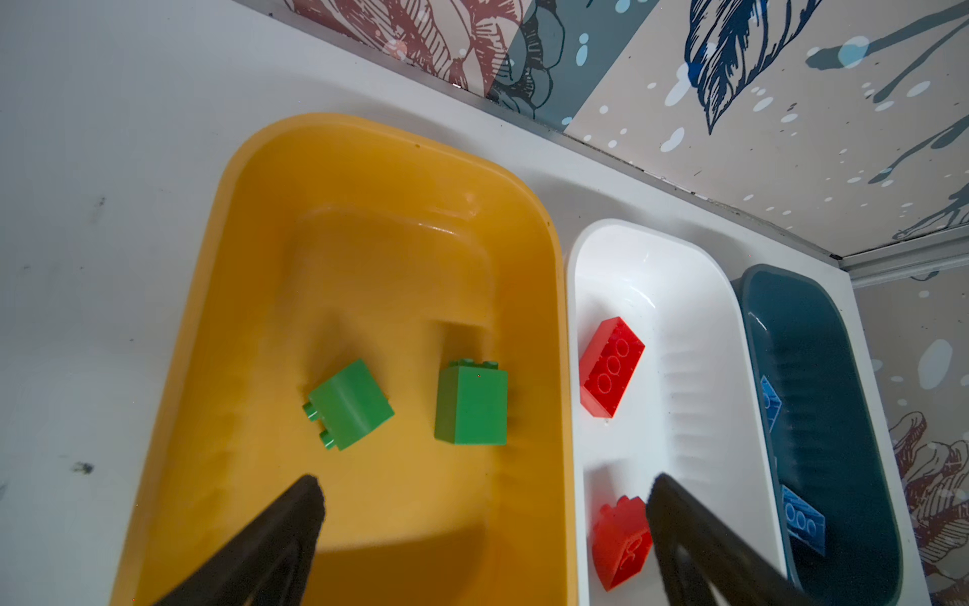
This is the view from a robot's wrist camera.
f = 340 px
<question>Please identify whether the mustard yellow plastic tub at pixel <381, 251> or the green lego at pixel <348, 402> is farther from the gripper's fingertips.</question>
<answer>the mustard yellow plastic tub</answer>
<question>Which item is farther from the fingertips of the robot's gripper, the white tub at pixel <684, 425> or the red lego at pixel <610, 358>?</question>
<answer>the white tub</answer>
